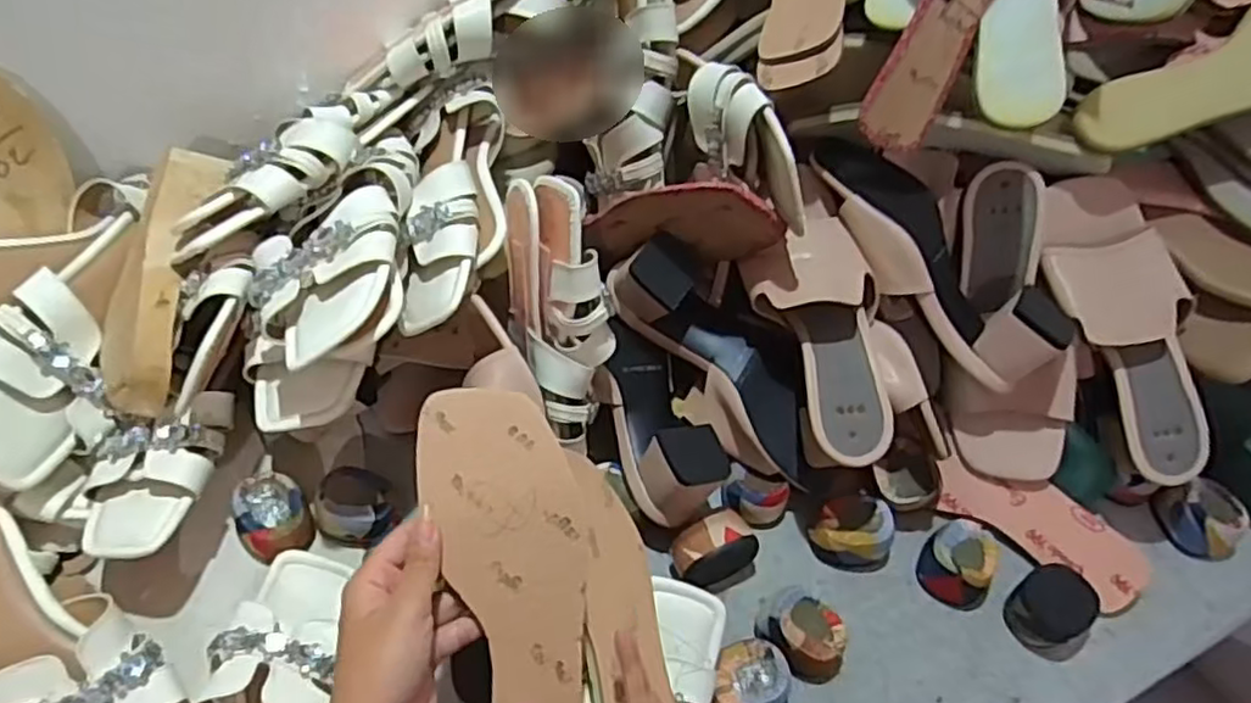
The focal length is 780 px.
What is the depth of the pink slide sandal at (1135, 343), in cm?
59.2
